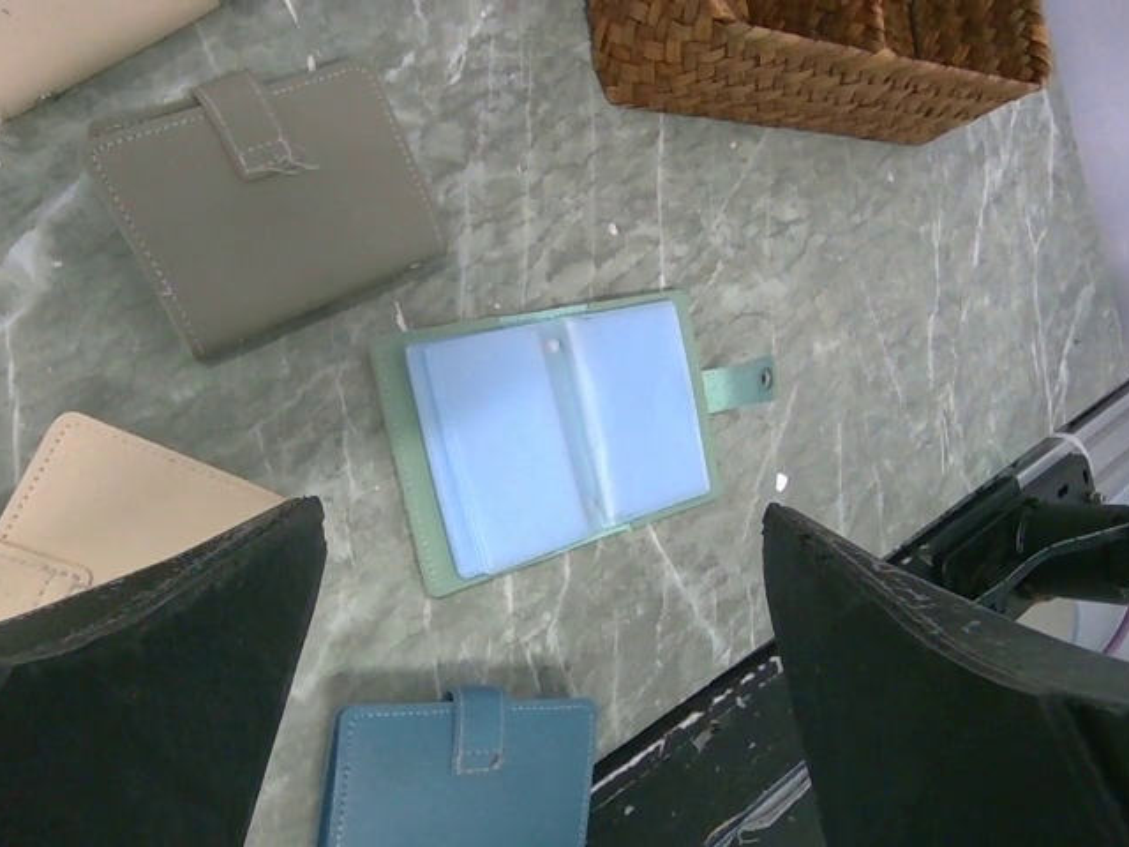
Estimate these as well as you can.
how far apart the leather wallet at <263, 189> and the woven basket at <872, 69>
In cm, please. About 28.3 centimetres apart.
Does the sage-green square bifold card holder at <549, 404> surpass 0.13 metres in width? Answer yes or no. No.
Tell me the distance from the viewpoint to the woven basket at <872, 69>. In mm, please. 360 millimetres, roughly.
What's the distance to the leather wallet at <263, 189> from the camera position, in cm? 25.8 centimetres, roughly.
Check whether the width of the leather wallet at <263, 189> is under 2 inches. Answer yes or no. No.
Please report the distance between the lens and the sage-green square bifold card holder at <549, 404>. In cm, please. Looks like 32.5 centimetres.
